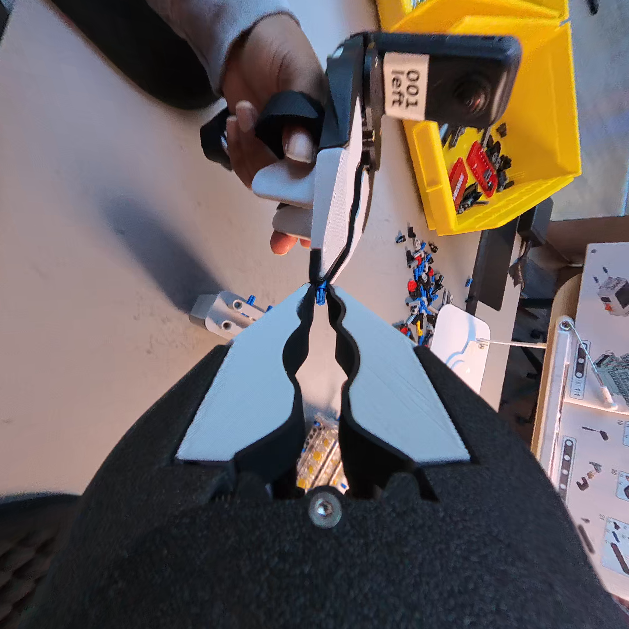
Question: What depth would a depth sensor at the camera report for the instruction booklet near column 621, row 406?
1) 21.7 inches
2) 11.5 inches
Answer: 2) 11.5 inches

Question: What's the camera depth reading for the white tray near column 461, row 345?
1) 19.4 inches
2) 10.0 inches
3) 5.1 inches
Answer: 1) 19.4 inches

Question: The surface at column 523, row 184 — depth?
1) 20.8 inches
2) 36.9 inches
Answer: 1) 20.8 inches

Question: If I'm looking through this camera, how far away is the surface at column 313, row 136?
1) 11.0 inches
2) 6.3 inches
3) 3.6 inches
4) 2.1 inches
Answer: 2) 6.3 inches

